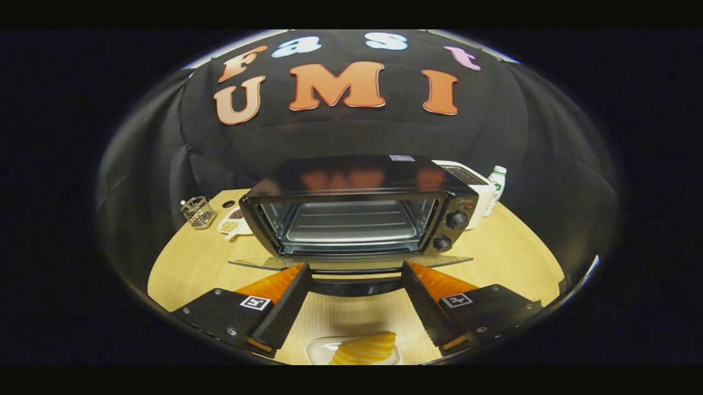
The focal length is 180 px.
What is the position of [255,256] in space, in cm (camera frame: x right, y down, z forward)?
(-23.0, 13.6, 35.1)

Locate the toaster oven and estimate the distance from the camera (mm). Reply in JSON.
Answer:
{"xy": [357, 208], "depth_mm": 429}

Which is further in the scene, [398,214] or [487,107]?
[487,107]

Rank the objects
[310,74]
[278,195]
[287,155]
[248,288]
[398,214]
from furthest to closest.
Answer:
1. [287,155]
2. [310,74]
3. [398,214]
4. [278,195]
5. [248,288]

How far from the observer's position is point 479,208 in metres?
0.364

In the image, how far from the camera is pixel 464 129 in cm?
67.3

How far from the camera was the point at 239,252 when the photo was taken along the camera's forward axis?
35.7 cm

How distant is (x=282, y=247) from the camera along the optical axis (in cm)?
33.0

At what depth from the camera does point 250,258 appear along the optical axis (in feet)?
1.131

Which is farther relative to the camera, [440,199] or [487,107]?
[487,107]

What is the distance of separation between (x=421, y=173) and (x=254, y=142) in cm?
81.1

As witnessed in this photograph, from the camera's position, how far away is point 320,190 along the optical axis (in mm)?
253

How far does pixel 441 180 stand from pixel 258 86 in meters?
0.874

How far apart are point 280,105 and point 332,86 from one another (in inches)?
9.82

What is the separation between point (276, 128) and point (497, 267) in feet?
3.241

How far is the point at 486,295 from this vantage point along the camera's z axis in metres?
0.069

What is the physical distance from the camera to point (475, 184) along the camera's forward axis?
0.381m

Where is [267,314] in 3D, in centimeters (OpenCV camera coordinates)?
(-4.7, 6.7, 6.9)

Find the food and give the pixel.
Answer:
[365,348]
